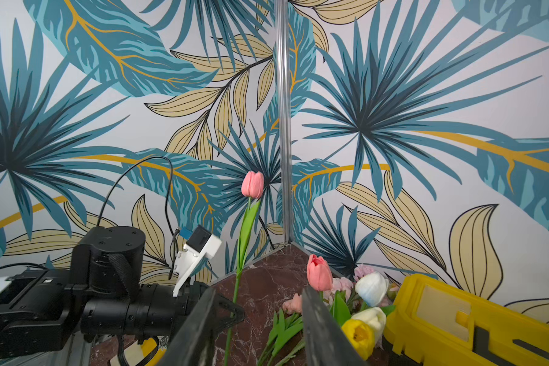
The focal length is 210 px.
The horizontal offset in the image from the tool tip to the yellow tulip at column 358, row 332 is 4 in right.
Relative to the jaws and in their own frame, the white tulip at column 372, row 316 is 5 in right, 6 in down and 4 in forward.
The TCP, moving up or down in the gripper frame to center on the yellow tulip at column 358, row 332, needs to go 6 in down.
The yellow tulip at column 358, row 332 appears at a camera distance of 9 in.
